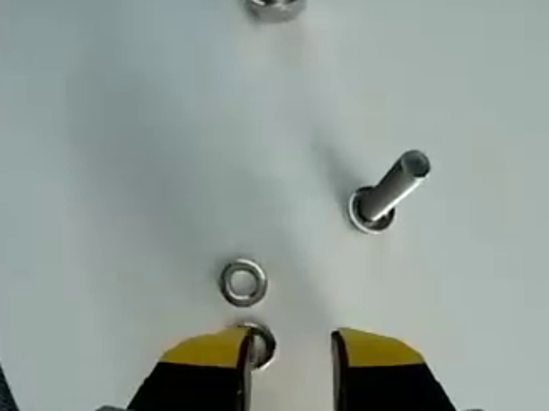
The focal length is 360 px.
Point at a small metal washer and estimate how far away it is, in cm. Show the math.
Pixel: (241, 266)
Endpoints: (243, 259), (243, 306)
Size in pixels = 306 − 259 = 47 px
True size ≈ 1.9 cm
Distance from the camera = focal length × true size ÷ size in pixels = 360 × 1.9 ÷ 47 = 14.6 cm
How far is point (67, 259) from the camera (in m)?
0.138
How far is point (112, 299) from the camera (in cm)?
13.3
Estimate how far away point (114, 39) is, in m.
0.177
